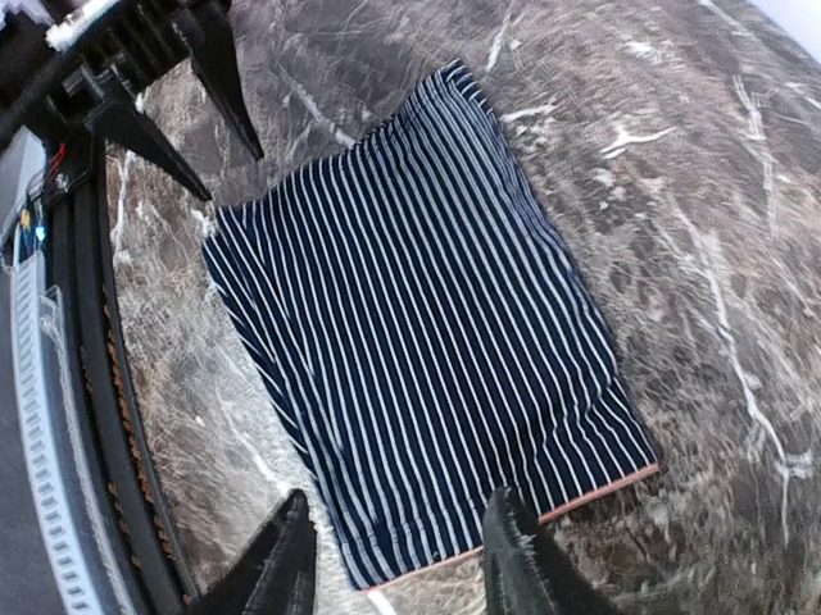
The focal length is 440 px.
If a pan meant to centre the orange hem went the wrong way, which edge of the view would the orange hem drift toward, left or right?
Right.

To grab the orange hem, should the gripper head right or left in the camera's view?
Right.

